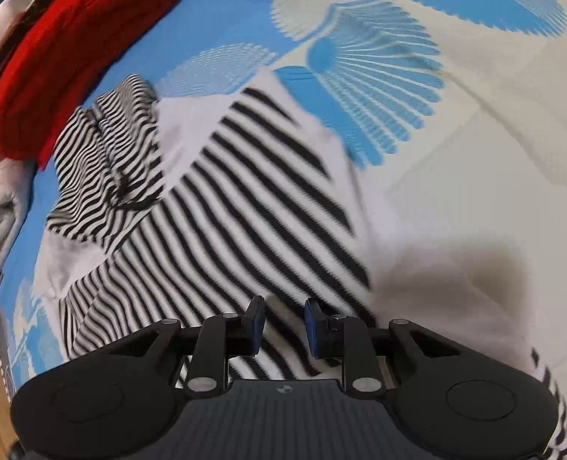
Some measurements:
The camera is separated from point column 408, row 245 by 16.8 centimeters.
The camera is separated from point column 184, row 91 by 31.2 centimeters.
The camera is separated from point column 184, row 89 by 31.4 centimeters.
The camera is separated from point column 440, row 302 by 15.1 centimeters.
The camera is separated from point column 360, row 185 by 19.1 centimeters.
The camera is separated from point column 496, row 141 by 15.4 centimeters.
